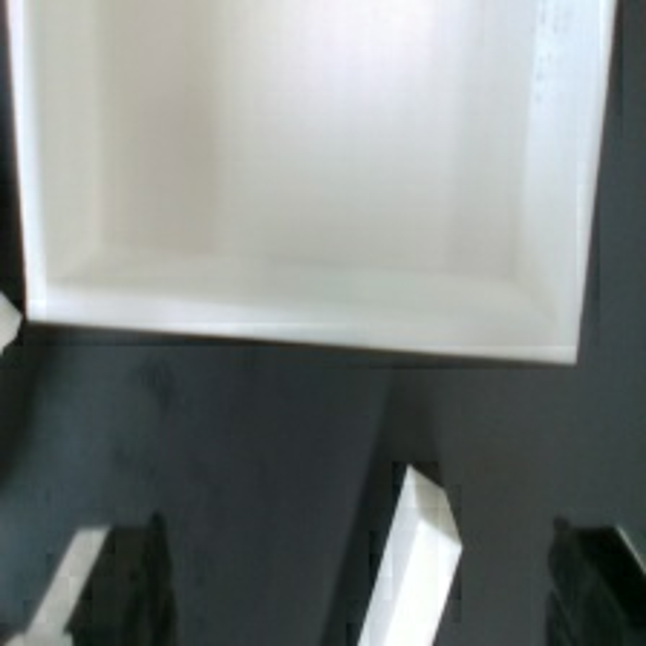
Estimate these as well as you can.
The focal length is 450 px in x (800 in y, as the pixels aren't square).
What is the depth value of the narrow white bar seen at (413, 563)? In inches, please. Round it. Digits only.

8

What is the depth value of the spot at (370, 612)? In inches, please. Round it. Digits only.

9

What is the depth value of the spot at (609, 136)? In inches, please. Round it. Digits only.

8

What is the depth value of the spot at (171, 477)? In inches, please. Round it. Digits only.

9

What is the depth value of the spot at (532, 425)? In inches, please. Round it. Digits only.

9

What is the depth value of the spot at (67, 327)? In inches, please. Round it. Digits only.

9

